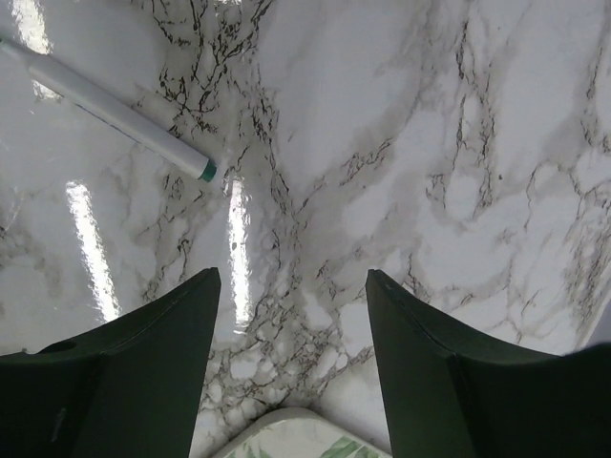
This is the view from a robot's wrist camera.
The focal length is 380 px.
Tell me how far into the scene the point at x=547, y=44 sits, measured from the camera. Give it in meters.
It's 0.224 m away.
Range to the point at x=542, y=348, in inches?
Approximately 14.9 in.
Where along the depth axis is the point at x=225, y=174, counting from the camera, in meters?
0.215 m, roughly.
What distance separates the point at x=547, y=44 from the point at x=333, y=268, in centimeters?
Best guess: 19.3 cm.
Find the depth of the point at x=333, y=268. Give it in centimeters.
About 26.5 cm.
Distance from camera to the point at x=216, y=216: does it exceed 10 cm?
Yes.
